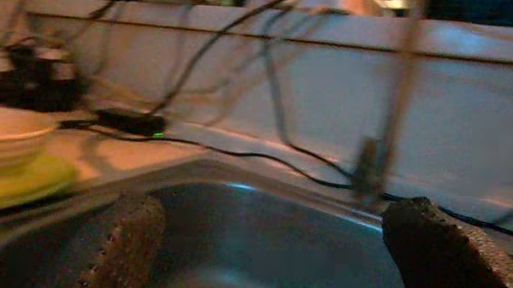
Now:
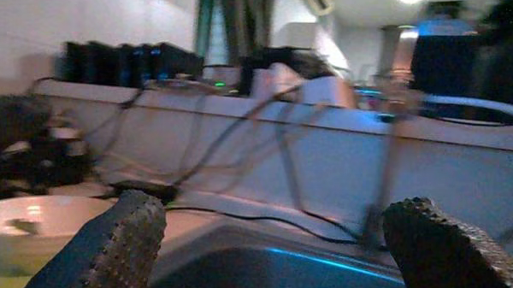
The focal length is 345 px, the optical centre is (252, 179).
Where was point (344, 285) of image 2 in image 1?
[328, 234]
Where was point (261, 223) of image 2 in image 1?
[247, 160]
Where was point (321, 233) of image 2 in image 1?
[313, 175]
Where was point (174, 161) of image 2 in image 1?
[160, 87]
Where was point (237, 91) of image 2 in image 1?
[230, 2]
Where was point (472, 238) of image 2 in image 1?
on the gripper
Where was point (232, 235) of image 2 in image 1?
[209, 170]
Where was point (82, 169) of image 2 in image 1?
[69, 95]
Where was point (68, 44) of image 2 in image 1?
out of view
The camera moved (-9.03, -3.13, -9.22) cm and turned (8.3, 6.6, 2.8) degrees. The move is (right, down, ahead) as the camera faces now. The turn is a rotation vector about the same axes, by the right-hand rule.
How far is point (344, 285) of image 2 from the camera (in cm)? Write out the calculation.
Same point in image 1: (328, 234)
Lens distortion: small
Corrected for the turn = (328, 234) rotated by (-8.3, -6.6, -2.8) degrees = (293, 282)
Shift in x = 293 − 344 = -51 px
Pixels from centre = 293 − 252 = 41 px
Depth = (focal length × move right − pixels from centre × move ahead) / shift = (345 × (-9.03) − 41 × (-9.22)) / (-51) = (-3115.35 − (-378.02)) / (-51) = -2737.33 / (-51) = 53.7 cm
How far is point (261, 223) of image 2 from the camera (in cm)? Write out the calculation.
Same point in image 1: (247, 160)
Lens distortion: small
Corrected for the turn = (247, 160) rotated by (-8.3, -6.6, -2.8) degrees = (207, 211)
Shift in x = 207 − 261 = -54 px
Pixels from centre = 207 − 252 = -45 px
Depth = (focal length × move right − pixels from centre × move ahead) / shift = (345 × (-9.03) − (-45) × (-9.22)) / (-54) = (-3115.35 − 414.9) / (-54) = -3530.25 / (-54) = 65.4 cm
